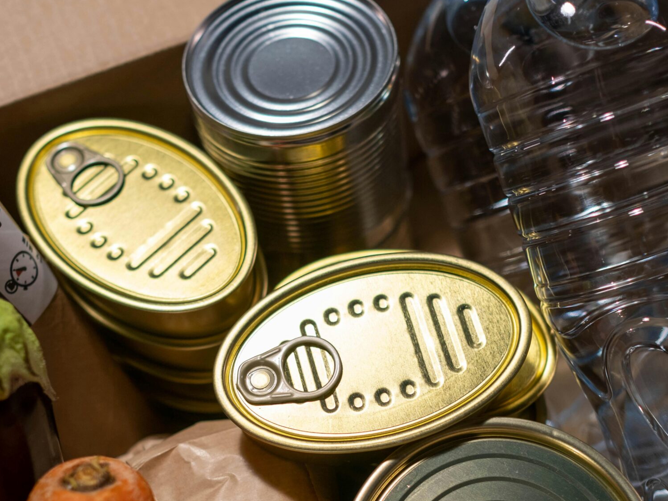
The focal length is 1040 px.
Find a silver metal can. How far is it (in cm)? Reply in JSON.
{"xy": [303, 115], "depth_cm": 37.1}
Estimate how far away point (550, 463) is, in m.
0.329
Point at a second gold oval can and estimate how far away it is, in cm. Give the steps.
Location: (371, 354)
Edge pixels: (216, 393), (528, 315)
Size in pixels = √((528 - 216)² + (393 - 315)²) = 322 px
Physical size ≈ 10.5 cm
Distance from the camera = focal length · physical size / size in pixels = 1040 · 10.5 / 322 = 33.9 cm
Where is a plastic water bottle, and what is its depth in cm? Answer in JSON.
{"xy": [453, 101], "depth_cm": 42.9}
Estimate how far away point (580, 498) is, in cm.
32.3
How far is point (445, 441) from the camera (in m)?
0.330
